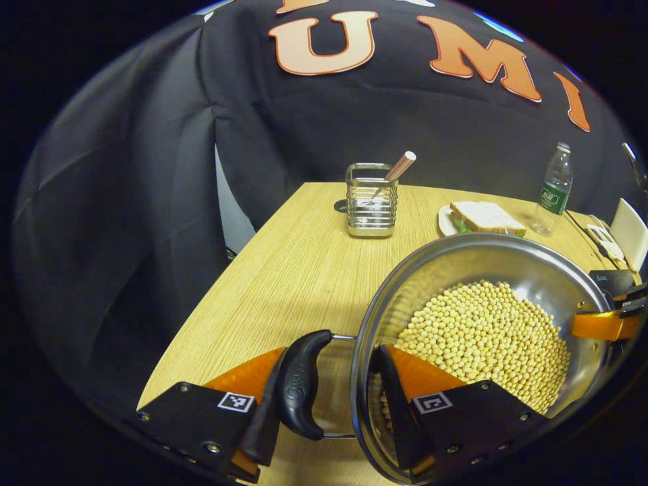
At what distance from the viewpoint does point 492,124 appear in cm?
35.8

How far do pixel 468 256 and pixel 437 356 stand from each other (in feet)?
0.34

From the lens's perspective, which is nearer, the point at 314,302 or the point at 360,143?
the point at 314,302

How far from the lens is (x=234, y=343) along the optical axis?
0.16 metres

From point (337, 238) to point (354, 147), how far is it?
0.38 metres

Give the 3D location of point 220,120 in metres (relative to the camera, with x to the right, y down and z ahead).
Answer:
(-0.316, -0.418, 0.497)

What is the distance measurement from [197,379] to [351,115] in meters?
0.64

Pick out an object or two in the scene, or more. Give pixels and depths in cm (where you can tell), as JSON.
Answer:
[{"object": "steel pot", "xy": [474, 260], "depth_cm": 16.5}, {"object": "wire utensil holder", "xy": [371, 199]}]

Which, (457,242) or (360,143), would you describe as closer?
(457,242)

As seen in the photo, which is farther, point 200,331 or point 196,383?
point 200,331

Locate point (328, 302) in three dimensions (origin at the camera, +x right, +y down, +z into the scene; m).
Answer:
(0.004, 0.064, 0.199)

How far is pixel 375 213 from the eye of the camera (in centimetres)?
26.7

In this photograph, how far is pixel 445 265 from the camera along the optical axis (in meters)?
0.16

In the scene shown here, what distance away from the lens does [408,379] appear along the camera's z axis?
79mm

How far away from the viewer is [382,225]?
0.882ft

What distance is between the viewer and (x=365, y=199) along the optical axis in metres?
0.26

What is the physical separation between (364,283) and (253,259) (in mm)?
138

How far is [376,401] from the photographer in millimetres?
81
